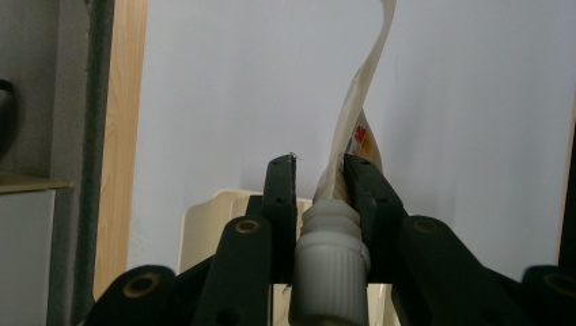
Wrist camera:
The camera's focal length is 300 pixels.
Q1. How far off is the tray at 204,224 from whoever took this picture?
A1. 30.6 centimeters.

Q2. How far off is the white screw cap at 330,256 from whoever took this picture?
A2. 7.2 centimeters.

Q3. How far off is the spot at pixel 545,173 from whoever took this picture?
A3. 26.8 centimeters.

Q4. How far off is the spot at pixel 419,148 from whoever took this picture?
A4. 30.2 centimeters.

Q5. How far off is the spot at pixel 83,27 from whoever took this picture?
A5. 122.8 centimeters.

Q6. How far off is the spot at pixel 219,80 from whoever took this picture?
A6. 37.3 centimeters.

